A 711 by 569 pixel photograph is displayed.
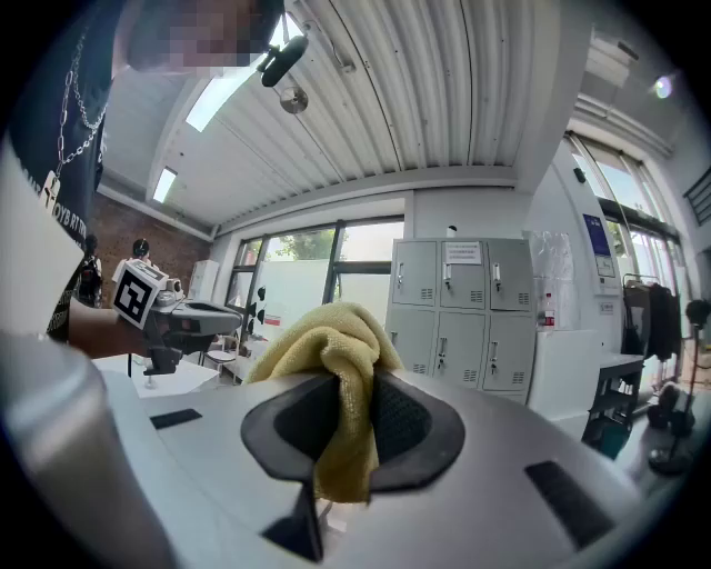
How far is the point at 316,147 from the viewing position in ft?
4.920

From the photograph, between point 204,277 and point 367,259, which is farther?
point 204,277

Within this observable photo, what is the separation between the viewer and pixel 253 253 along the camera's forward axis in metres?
3.230

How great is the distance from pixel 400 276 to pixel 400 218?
50.32 inches

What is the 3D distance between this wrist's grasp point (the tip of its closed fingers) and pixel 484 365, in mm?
1040

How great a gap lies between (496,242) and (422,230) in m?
0.784

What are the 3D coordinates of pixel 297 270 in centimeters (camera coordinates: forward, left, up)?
(255.8, 94.5, 19.4)

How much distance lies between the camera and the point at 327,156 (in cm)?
160.3

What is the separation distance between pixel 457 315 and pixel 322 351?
3.279 ft

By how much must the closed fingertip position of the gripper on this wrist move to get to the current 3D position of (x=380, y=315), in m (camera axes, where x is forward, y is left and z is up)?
(1.819, -0.282, -0.323)

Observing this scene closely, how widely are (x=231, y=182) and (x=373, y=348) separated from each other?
10.399ft

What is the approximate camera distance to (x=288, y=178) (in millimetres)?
1995

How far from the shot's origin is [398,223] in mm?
2079

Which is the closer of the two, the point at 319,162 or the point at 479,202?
the point at 479,202

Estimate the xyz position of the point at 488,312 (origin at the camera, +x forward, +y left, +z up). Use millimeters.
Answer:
(806, -749, -171)

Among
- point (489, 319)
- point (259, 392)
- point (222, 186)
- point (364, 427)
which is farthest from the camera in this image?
point (222, 186)

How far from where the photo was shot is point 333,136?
1370 mm

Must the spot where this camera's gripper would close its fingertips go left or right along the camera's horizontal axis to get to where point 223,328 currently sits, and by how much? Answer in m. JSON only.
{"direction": "left", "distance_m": 0.198}

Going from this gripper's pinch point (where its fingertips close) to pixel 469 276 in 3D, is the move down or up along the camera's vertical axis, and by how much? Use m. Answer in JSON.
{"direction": "up", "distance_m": 0.094}

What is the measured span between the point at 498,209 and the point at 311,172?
2179mm

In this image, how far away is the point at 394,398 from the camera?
74 millimetres

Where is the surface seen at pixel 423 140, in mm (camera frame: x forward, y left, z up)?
(1279, -652, 1390)

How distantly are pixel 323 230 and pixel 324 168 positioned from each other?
37.12 inches

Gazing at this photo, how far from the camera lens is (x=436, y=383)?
73mm

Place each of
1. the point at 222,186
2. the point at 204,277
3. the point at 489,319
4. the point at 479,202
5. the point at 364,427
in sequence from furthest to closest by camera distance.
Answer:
the point at 204,277 → the point at 222,186 → the point at 479,202 → the point at 489,319 → the point at 364,427

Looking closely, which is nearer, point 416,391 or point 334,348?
point 416,391

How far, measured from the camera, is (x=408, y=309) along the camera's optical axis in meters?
1.002
